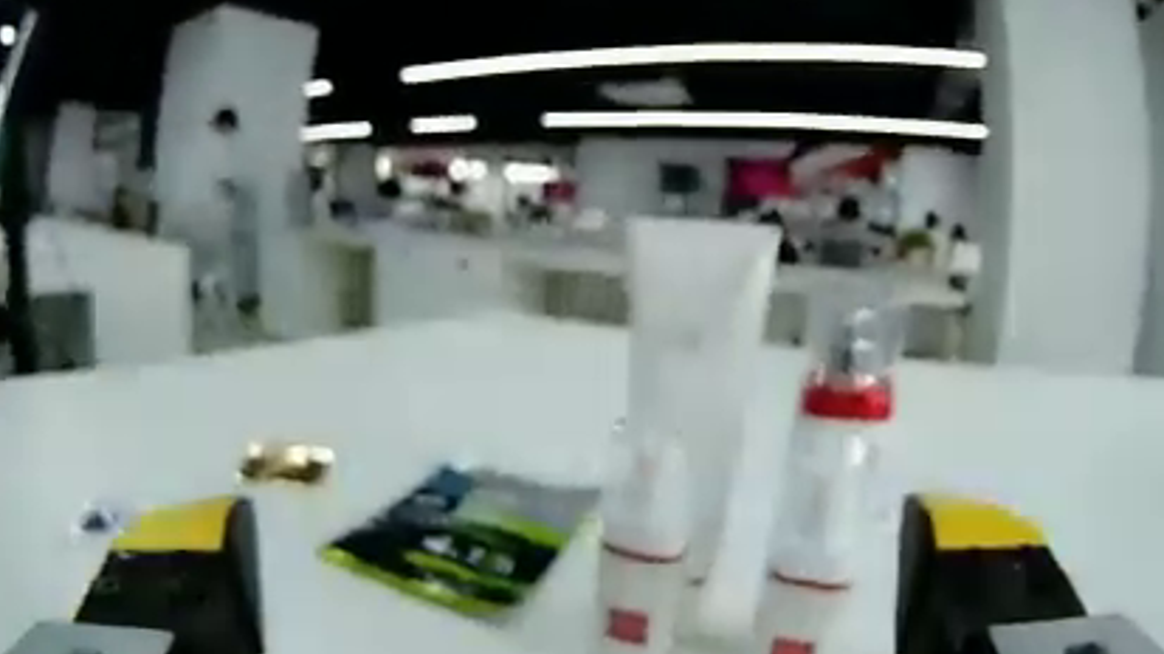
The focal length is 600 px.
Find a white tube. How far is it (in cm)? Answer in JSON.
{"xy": [700, 274], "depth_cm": 23.4}
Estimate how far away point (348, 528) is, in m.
0.31
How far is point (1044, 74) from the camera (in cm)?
182.2
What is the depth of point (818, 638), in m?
0.15
